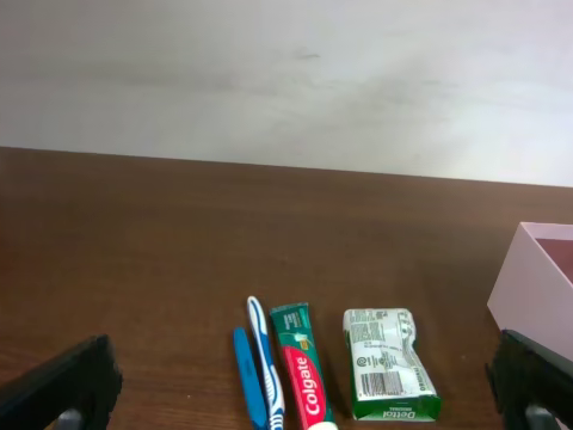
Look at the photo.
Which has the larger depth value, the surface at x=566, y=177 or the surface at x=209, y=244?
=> surface at x=566, y=177
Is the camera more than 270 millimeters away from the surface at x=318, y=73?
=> Yes
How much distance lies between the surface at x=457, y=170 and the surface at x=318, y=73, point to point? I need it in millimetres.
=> 270
